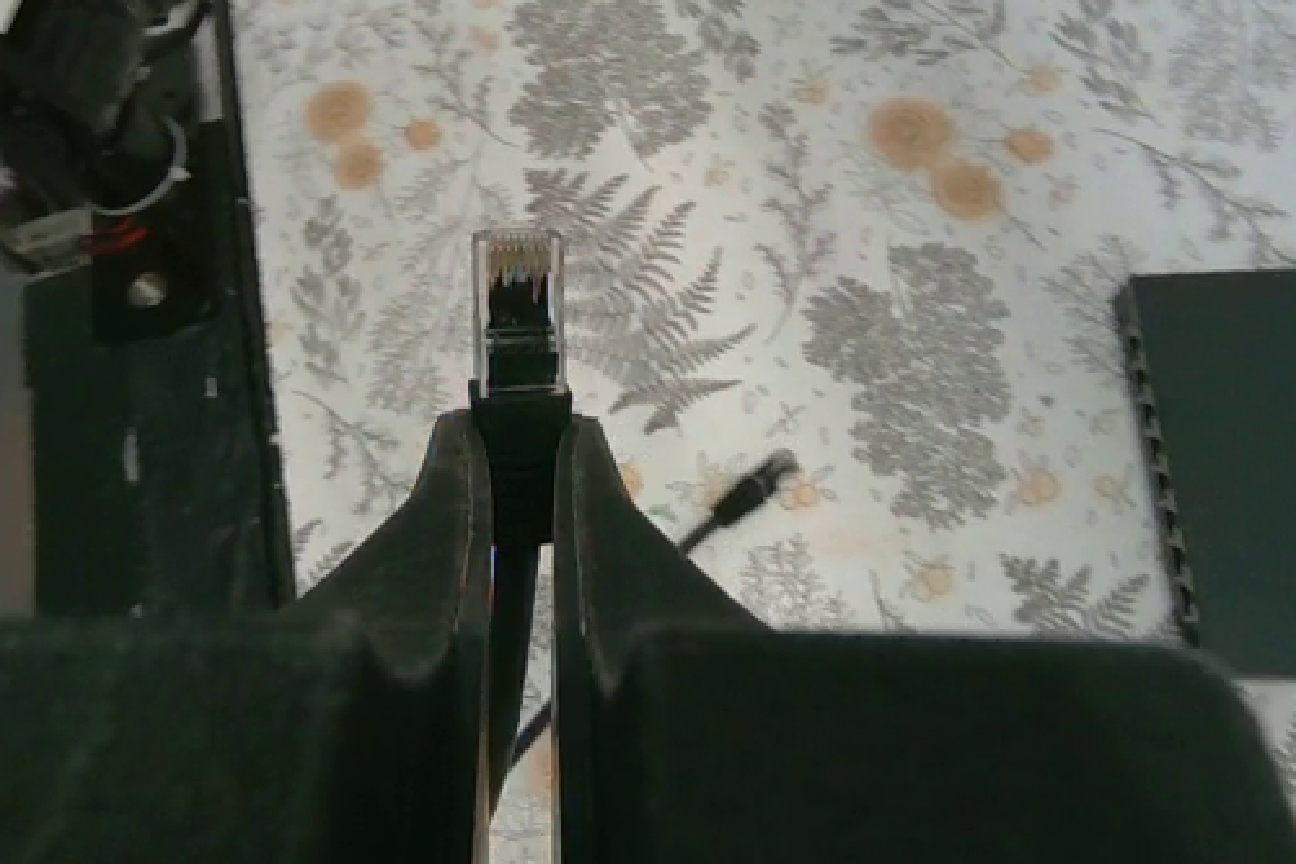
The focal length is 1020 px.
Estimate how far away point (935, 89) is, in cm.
50.1
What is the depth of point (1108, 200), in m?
0.462
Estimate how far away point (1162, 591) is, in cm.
39.4
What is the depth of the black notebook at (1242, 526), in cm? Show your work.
Actual size ≈ 15.8 cm
Edge pixels: (1242, 272), (1242, 673)
Apparent size = 673 - 272 = 401 px
Distance from the camera = focal length * actual size / apparent size = 1020 * 15.8 / 401 = 40.2 cm
